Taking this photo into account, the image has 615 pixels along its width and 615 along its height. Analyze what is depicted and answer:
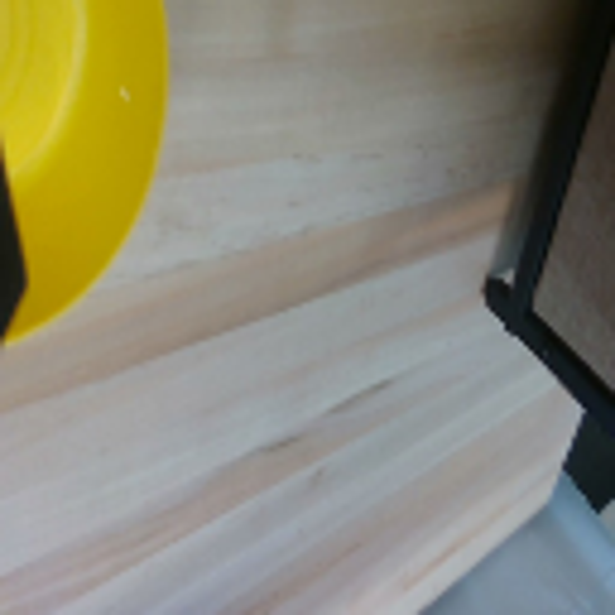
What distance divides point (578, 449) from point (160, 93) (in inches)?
44.79

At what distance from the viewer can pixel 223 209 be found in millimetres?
285

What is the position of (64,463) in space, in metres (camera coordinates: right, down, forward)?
(-0.116, 0.056, 0.285)

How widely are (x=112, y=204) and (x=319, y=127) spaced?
127 millimetres

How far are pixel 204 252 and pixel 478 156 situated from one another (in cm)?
21.1

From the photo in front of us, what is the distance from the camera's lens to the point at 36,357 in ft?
0.830

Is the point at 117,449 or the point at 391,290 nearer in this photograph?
the point at 117,449

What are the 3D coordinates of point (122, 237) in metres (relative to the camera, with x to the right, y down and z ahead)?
(-0.064, -0.018, 0.207)

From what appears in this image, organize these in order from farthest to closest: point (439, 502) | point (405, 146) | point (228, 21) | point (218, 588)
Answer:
point (439, 502)
point (218, 588)
point (405, 146)
point (228, 21)

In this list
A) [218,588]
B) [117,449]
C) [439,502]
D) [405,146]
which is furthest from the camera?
[439,502]

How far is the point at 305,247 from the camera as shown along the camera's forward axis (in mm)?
331

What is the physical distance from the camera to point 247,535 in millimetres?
408

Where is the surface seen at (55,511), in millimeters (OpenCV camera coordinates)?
(-124, 75, 293)

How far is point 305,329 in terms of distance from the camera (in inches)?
14.18

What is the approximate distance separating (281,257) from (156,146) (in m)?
0.126

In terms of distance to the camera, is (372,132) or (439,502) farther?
(439,502)

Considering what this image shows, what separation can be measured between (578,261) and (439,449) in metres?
0.194

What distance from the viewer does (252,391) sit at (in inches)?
13.84

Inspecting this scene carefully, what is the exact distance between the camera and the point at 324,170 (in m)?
0.317

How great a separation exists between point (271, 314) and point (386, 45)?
0.125m

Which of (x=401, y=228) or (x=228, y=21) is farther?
(x=401, y=228)

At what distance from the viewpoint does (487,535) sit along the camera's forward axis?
0.732 metres

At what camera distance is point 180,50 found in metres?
0.239
